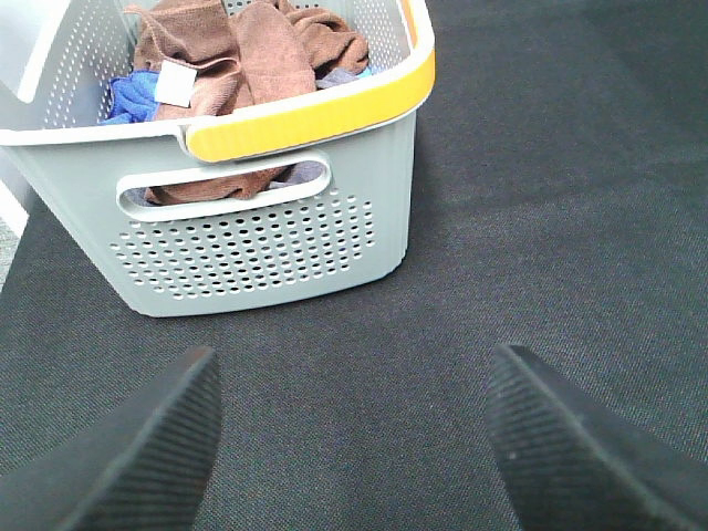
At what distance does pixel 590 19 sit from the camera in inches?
26.02

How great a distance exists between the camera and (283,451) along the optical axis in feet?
1.165

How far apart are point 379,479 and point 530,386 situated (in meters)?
0.272

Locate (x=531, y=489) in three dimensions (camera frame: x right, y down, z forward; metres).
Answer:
(0.032, 0.044, 0.099)

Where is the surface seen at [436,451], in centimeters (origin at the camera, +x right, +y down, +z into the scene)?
(5.4, 13.4, 34.9)

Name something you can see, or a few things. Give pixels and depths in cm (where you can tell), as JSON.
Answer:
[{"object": "grey basket", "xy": [267, 237], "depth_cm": 36.0}, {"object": "reddish-brown towel", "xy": [238, 56]}, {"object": "blue cloth", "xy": [134, 99], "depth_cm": 48.0}]

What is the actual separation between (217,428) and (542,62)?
0.600 metres

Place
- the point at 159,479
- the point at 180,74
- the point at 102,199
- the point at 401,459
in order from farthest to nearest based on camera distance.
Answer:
the point at 180,74
the point at 401,459
the point at 102,199
the point at 159,479

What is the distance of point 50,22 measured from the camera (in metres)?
0.427

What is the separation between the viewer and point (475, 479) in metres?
0.337

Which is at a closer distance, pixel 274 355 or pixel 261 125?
pixel 261 125

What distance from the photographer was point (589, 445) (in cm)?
7.9

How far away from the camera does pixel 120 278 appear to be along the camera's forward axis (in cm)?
38.1

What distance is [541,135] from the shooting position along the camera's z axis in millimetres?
534

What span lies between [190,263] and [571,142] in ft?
1.217

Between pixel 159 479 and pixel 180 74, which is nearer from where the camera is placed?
pixel 159 479

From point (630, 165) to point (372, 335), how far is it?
0.290 meters

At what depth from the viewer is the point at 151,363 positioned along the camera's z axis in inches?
15.87
